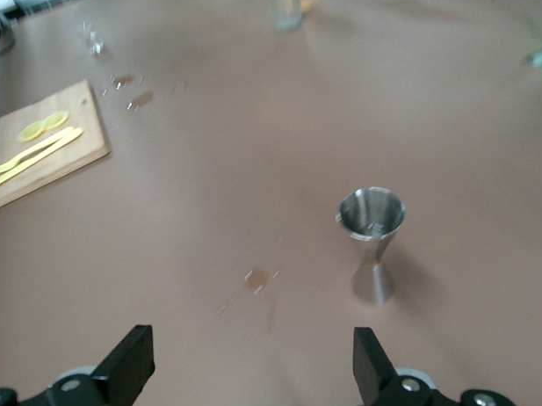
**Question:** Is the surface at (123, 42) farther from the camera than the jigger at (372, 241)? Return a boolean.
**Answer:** true

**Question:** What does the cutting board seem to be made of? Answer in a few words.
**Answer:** Light-colored wood

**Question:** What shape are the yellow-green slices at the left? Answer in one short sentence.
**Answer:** The slices are round.

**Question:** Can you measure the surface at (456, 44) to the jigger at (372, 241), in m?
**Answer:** 0.516

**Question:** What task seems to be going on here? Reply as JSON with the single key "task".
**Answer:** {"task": "preparing drinks"}

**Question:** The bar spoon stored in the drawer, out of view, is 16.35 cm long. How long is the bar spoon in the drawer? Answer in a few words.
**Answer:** 16.35 cm

